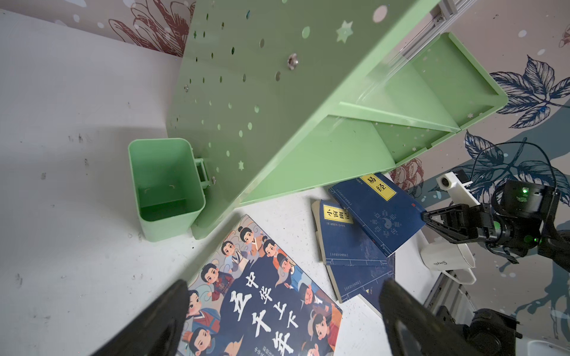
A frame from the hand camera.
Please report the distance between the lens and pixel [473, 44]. 63.5 cm.
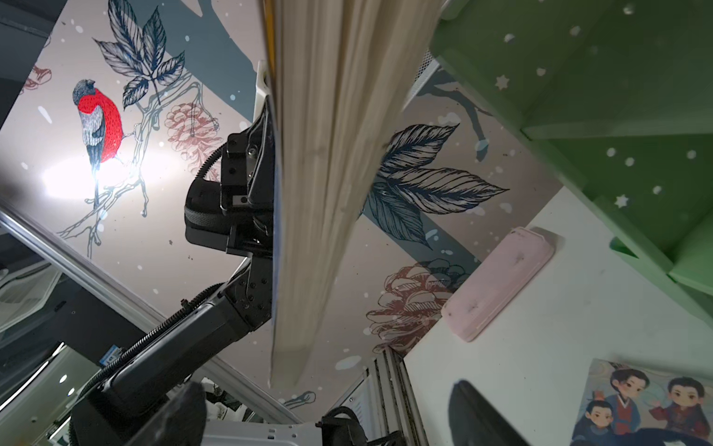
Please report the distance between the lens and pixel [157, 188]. 63.9 cm.
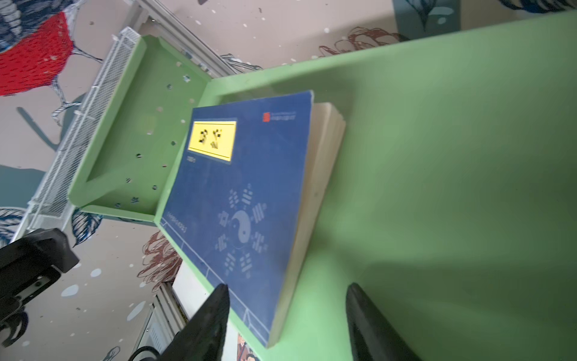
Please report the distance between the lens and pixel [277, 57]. 54.9 cm.
